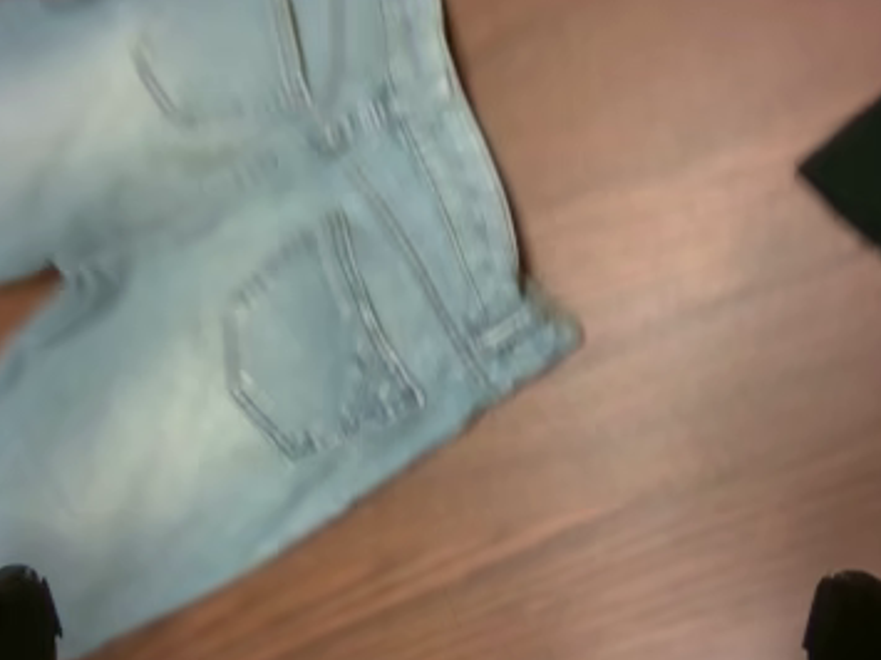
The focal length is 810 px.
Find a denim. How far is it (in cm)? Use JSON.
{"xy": [169, 125], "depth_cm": 56.6}
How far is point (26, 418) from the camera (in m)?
0.60
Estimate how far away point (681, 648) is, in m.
0.43
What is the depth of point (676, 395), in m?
0.44
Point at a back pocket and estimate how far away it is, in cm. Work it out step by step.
Pixel: (323, 390)
Edges: (271, 262), (345, 440)
Size in pixels = sqrt((345 - 271)^2 + (440 - 262)^2) = 193 px
Real size ≈ 12.7 cm
Depth = focal length * real size / size in pixels = 810 * 12.7 / 193 = 53.3 cm
